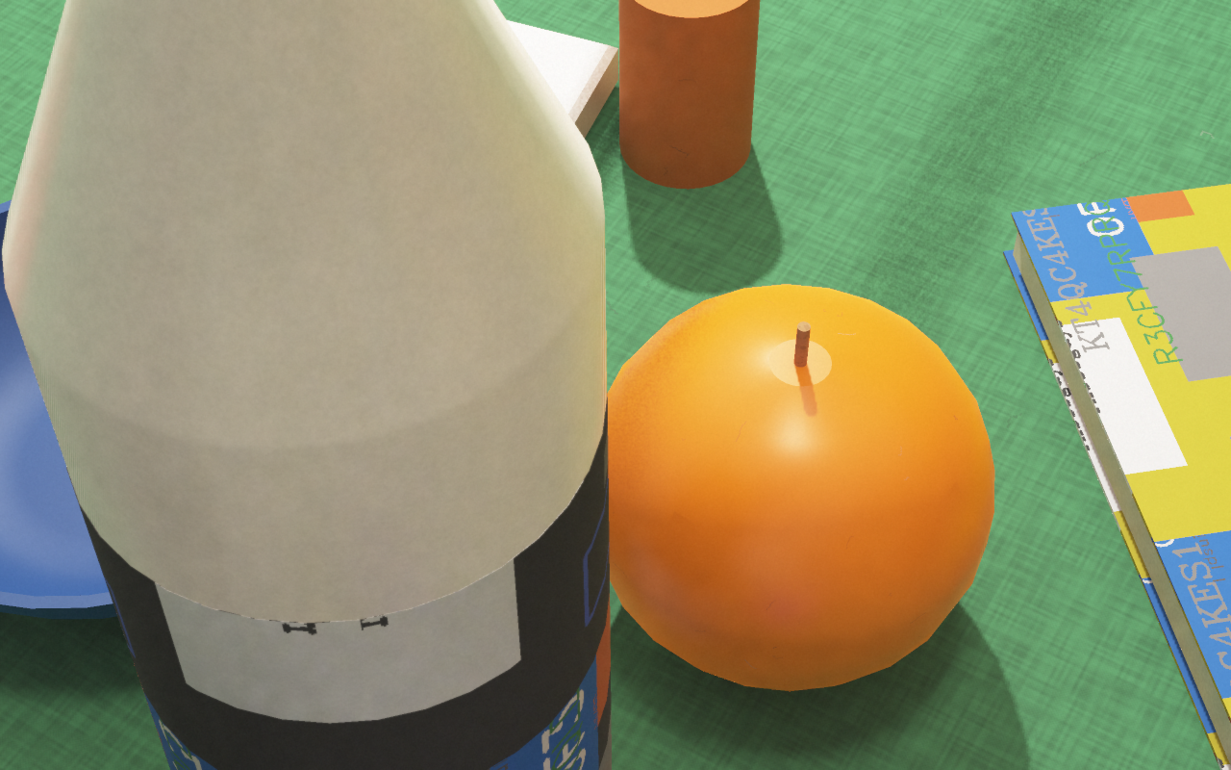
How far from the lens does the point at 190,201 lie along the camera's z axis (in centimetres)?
21.7

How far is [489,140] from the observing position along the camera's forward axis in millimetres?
228

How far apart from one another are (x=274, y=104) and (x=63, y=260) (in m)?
0.04

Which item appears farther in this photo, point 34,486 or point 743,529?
point 34,486

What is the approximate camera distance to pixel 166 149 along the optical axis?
215mm

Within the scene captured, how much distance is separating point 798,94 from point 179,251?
0.35 meters

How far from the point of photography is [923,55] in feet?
1.83

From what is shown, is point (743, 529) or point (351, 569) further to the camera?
point (743, 529)

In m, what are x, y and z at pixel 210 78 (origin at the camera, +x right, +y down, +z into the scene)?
(-0.043, -0.032, 0.210)

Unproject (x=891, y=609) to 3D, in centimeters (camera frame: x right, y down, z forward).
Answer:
(5.2, 4.3, 38.0)

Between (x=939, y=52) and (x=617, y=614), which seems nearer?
(x=617, y=614)

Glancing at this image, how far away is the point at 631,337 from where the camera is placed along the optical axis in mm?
490

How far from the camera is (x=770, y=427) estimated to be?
1.226 feet

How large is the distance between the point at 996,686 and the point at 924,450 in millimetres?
73

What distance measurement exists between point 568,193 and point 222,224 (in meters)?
0.05

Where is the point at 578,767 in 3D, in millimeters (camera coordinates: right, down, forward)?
(-6, 62, 322)

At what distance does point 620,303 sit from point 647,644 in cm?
10.1

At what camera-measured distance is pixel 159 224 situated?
0.719ft

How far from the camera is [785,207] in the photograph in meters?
0.52

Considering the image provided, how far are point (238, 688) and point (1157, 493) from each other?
239 mm

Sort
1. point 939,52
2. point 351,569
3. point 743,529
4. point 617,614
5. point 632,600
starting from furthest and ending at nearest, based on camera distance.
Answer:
point 939,52, point 617,614, point 632,600, point 743,529, point 351,569

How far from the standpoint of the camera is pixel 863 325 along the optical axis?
0.39 metres

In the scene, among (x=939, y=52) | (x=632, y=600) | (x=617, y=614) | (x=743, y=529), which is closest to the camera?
(x=743, y=529)
